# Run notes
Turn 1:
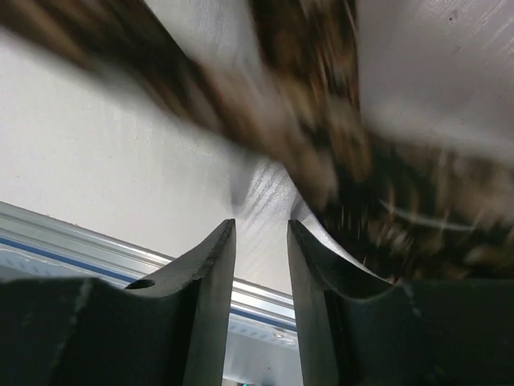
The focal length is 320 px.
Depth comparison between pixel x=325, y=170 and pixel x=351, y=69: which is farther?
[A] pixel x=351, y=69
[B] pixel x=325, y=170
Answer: [B] pixel x=325, y=170
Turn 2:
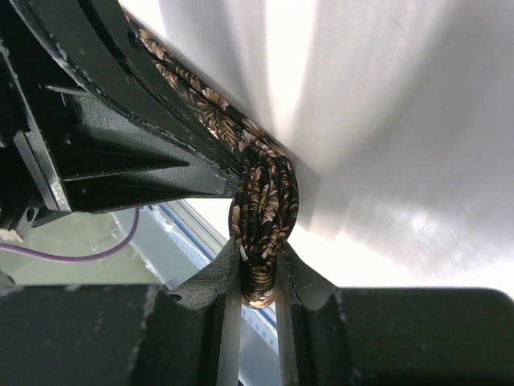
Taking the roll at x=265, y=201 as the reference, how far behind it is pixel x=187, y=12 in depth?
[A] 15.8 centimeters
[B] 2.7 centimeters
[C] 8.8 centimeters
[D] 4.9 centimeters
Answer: [B] 2.7 centimeters
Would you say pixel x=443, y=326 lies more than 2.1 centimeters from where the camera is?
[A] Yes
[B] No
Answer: [A] Yes
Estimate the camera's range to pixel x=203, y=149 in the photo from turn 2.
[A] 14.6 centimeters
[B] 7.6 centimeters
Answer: [A] 14.6 centimeters
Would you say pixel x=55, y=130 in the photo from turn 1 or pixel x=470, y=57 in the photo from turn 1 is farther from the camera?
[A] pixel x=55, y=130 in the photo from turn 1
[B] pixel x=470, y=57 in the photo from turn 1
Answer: [A] pixel x=55, y=130 in the photo from turn 1
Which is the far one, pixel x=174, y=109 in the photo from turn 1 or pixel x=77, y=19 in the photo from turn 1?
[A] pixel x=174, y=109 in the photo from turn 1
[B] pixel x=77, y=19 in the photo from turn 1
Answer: [A] pixel x=174, y=109 in the photo from turn 1
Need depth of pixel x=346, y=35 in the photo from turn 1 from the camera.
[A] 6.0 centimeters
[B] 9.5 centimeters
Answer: [B] 9.5 centimeters
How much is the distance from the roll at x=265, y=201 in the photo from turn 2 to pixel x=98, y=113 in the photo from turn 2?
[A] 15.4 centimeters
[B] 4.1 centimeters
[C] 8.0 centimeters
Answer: [C] 8.0 centimeters
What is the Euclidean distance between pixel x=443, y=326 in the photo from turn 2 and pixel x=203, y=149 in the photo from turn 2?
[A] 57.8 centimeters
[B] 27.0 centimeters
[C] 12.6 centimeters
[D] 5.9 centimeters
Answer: [C] 12.6 centimeters
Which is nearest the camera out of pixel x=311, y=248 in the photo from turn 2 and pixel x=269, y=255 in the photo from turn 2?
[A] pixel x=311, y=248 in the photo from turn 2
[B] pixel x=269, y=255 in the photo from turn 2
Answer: [B] pixel x=269, y=255 in the photo from turn 2
